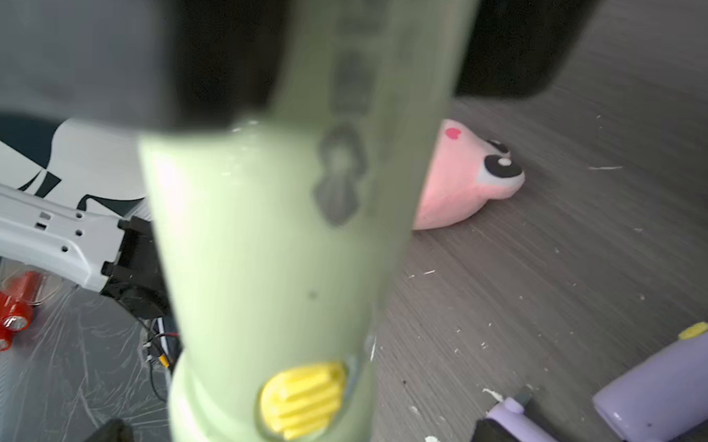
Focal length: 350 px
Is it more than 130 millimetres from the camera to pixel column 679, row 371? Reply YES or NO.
YES
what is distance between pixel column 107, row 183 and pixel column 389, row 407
Roughly 617 millimetres in a straight line.
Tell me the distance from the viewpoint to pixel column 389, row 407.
Depth: 312 millimetres.
